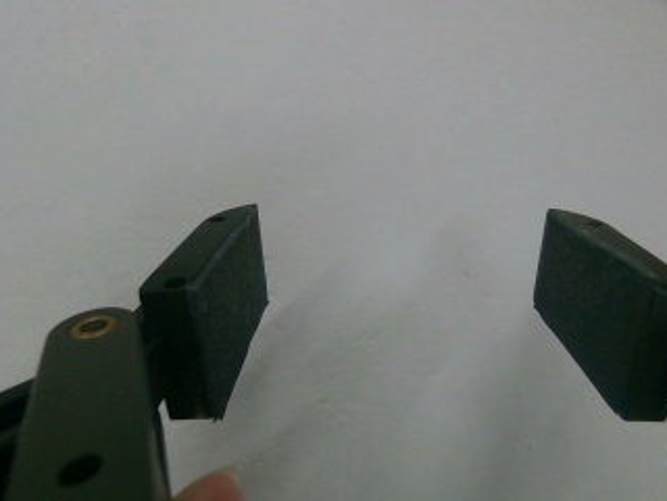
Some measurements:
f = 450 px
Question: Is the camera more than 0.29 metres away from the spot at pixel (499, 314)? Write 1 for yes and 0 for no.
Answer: 0

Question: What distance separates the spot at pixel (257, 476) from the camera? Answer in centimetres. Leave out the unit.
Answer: 10.6

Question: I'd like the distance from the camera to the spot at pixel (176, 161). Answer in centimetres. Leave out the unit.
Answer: 15.2

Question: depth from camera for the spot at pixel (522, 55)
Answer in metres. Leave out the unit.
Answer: 0.182

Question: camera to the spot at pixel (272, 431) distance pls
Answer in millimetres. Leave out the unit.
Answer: 111

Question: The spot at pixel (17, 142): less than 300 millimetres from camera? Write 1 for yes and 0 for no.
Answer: 1

